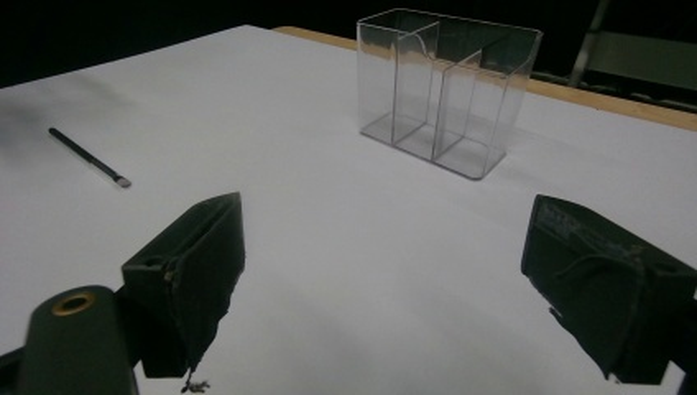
Kindly provide the distance between the point at x=664, y=275 and the point at x=318, y=239. (Unit: cm)
19.8 cm
Which is at less depth: the point at x=664, y=275 or the point at x=318, y=239?
the point at x=664, y=275
Need depth of the point at x=457, y=260 from the camera. (Unit: cm)
22.2 cm
Of the point at x=232, y=257 and the point at x=253, y=198, which is a longer way from the camera?
the point at x=253, y=198
Which is more close to camera, the point at x=452, y=109 or the point at x=232, y=68?
the point at x=452, y=109
What is the distance between the point at x=253, y=198 and the point at x=452, y=109, measured point to point? (Unit: cm)
16.5 cm
